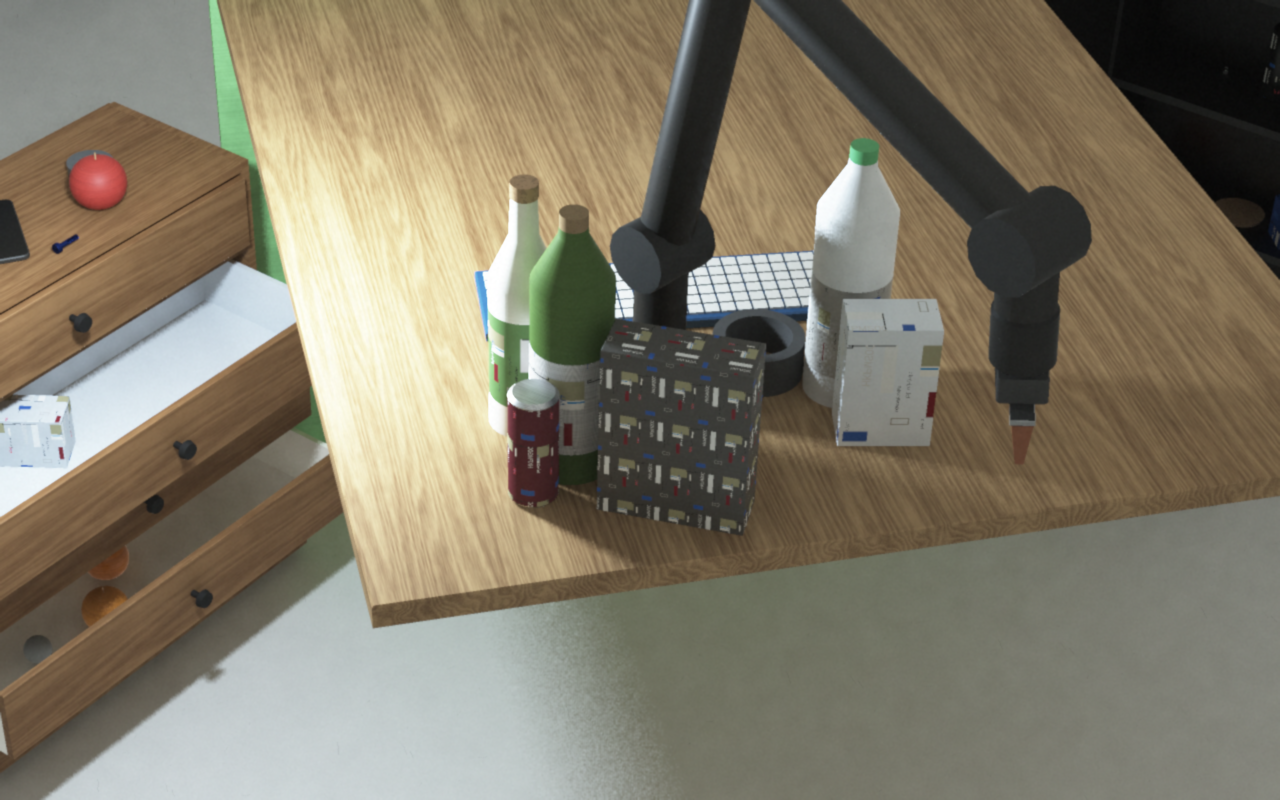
I'd like to know the distance between the bottle at x=572, y=336 and the can at x=533, y=443. Give it in metres.
0.12 m
I'd like to know the distance between the box at x=887, y=372 and the point at x=830, y=53. Give it in metres.
0.46 m
I'd like to know the distance between the point at x=403, y=484 and the point at x=591, y=450. Give it in metres.
0.20 m
